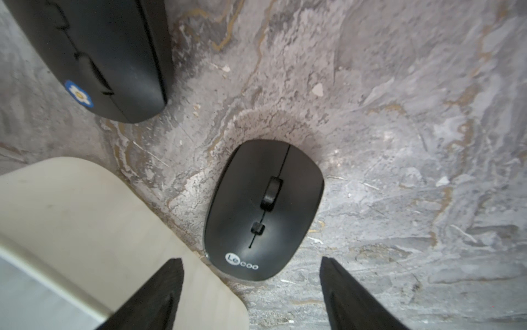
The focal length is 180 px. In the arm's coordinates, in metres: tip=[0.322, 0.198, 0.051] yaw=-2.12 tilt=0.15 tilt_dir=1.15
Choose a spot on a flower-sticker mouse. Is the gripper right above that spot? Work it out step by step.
Flower-sticker mouse: pixel (94, 57)
Going straight down, the gripper lands at: (257, 247)
Offset right in the picture ≈ -0.068 m
Offset up in the picture ≈ 0.090 m
Picture right, in the arm's axes = (cos(yaw), sin(yaw)) = (cos(-2.12), sin(-2.12)) = (-0.522, -0.853)
Picture up, in the arm's axes = (-sin(yaw), cos(yaw)) = (0.853, -0.522)
Move = offset right · picture right + offset up · picture up = -0.068 · (-0.522, -0.853) + 0.090 · (0.853, -0.522) = (0.112, 0.011) m
Goal = tip + move = (0.322, 0.198) + (0.112, 0.011) = (0.434, 0.209) m
Distance to move = √(0.112² + 0.011²) = 0.113 m
Lined up (within 0.02 m)? 0.113 ≥ 0.02, so no
